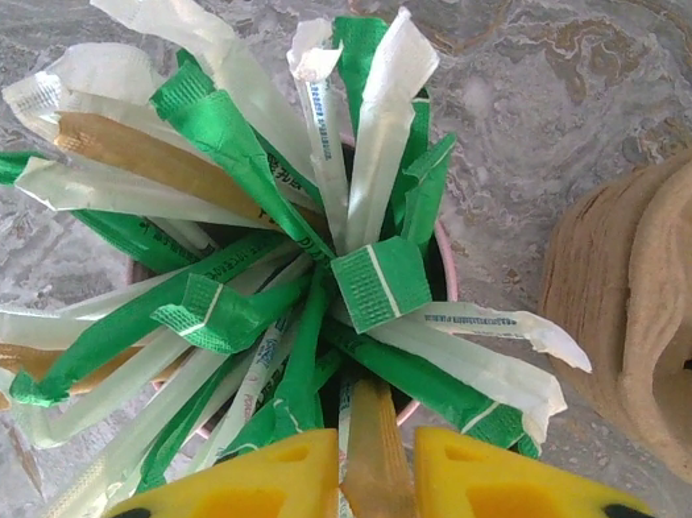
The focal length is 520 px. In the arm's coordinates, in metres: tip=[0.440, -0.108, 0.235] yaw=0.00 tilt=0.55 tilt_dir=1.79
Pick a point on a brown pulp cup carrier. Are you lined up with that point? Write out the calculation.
Brown pulp cup carrier: pixel (663, 280)
Where the gripper would land: (377, 447)
Error right in the image ≈ 0.075 m
Error up in the image ≈ 0.035 m
Image right, in the arm's axes = (cos(yaw), sin(yaw)) = (cos(0.00), sin(0.00)) = (1.000, 0.000)
Image up, in the arm's axes = (-sin(yaw), cos(yaw)) = (0.000, 1.000)
Move = error right * image right + error up * image up = 0.075 * (1.000, 0.000) + 0.035 * (0.000, 1.000) = (0.075, 0.035) m
New position = tip + move = (0.440, -0.108) + (0.075, 0.035) = (0.515, -0.073) m
Distance to move = sqrt(0.075^2 + 0.035^2) = 0.083 m
Lined up (within 0.02 m)? 0.083 >= 0.02, so no
